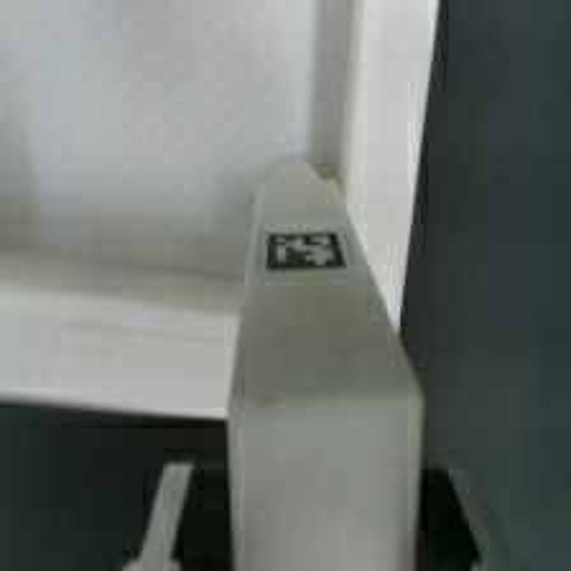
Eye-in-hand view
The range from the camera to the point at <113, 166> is 185 millimeters.
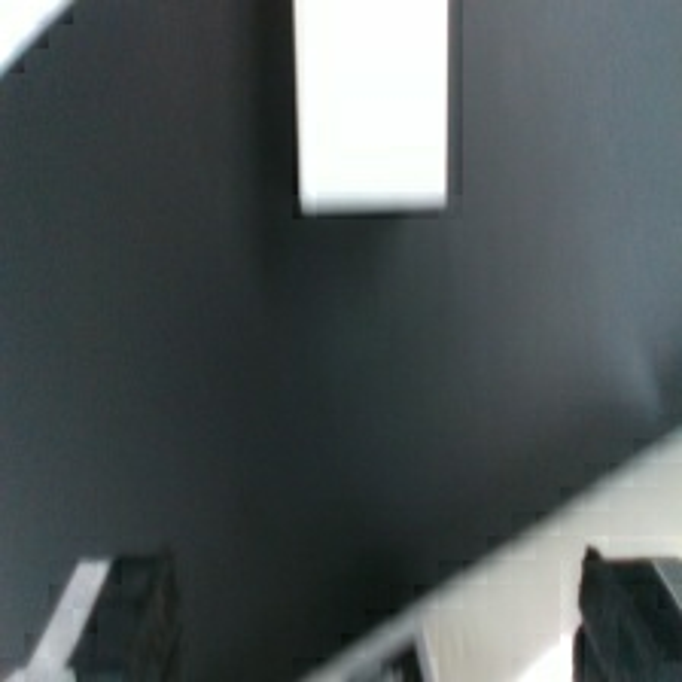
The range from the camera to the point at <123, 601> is 74 millimeters.
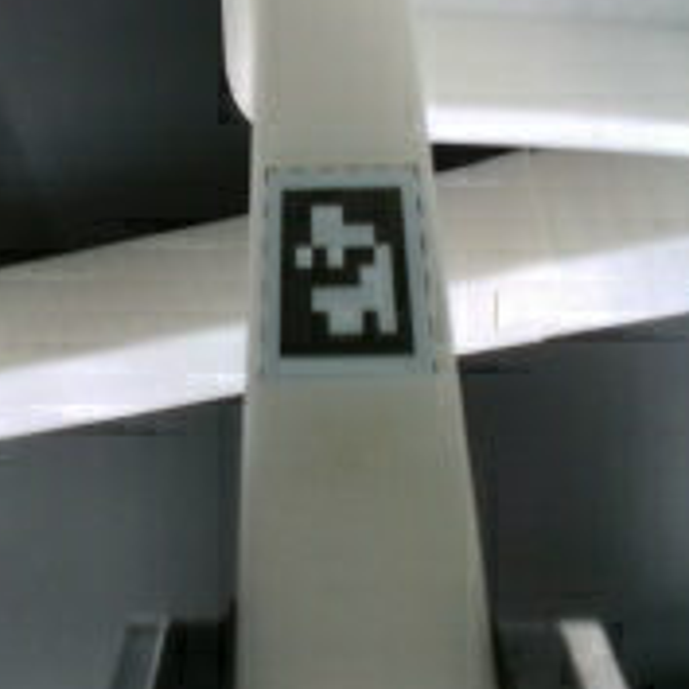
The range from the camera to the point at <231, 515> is 302 millimeters.
